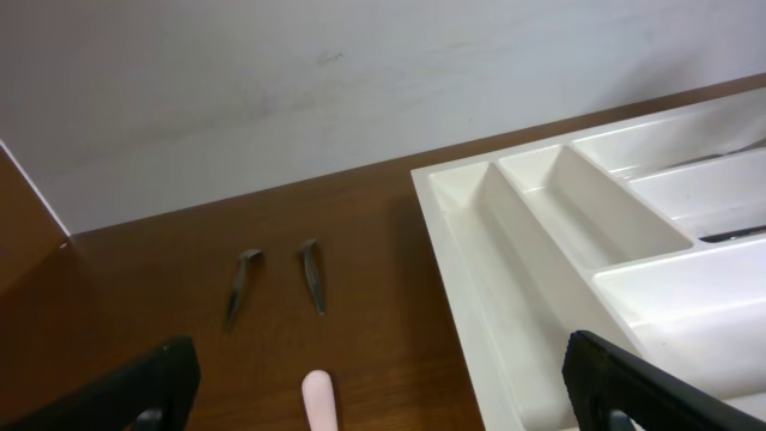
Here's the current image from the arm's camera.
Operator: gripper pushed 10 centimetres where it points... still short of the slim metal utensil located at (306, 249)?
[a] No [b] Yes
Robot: b
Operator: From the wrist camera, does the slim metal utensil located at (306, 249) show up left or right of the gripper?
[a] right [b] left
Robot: b
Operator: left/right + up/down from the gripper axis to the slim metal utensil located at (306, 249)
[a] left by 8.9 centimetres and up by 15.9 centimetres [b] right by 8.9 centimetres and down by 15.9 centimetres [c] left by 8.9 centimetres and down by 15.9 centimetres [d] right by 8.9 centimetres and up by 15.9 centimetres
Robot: c
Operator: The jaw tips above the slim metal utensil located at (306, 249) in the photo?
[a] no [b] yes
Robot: a
